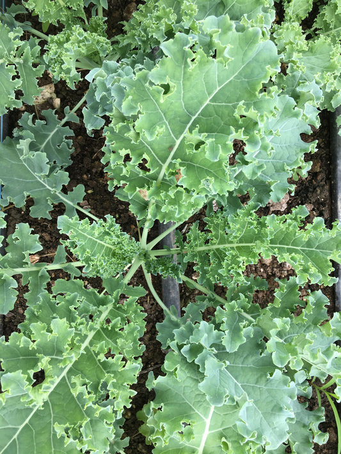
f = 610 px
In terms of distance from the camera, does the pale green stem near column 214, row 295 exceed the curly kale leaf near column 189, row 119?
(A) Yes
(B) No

(A) Yes

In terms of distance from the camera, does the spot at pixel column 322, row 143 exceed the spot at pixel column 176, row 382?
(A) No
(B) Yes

(B) Yes

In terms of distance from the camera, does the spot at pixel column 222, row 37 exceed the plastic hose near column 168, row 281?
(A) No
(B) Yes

(A) No

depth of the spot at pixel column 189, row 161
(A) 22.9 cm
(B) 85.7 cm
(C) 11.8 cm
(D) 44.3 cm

(D) 44.3 cm

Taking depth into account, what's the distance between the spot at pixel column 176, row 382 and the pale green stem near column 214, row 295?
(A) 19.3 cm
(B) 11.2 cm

(B) 11.2 cm

